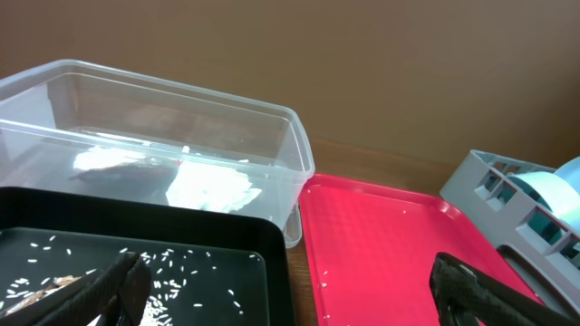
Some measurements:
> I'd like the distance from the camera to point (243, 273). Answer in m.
0.29 metres
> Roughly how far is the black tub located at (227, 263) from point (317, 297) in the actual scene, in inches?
4 inches
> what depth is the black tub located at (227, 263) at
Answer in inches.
12 inches
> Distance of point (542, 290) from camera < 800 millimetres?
yes
